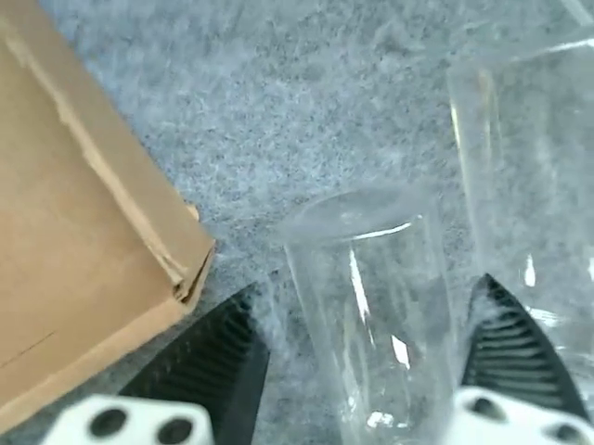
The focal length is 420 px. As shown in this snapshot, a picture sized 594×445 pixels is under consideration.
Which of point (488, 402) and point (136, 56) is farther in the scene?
point (136, 56)

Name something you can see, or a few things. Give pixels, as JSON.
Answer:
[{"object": "clear topless bottle", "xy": [370, 315]}]

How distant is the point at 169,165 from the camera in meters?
0.126

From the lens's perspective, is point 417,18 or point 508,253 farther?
point 508,253

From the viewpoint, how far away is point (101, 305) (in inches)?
5.33

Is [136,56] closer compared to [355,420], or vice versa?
[136,56]

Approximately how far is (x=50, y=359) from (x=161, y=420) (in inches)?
2.23

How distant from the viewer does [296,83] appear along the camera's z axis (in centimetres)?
12.1

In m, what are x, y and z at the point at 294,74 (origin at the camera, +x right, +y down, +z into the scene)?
(-0.001, -0.042, 0.120)

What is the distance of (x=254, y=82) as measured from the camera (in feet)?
0.395

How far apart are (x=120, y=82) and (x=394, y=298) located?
0.104m

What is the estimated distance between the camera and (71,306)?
0.443 feet

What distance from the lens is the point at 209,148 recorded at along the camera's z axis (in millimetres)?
125

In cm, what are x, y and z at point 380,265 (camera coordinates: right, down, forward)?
(2.6, 1.4, 13.1)

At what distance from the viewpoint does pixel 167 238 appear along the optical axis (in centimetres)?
9.3

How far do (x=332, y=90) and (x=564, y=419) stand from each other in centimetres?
9.5

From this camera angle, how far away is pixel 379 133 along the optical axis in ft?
0.415

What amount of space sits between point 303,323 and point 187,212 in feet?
0.169
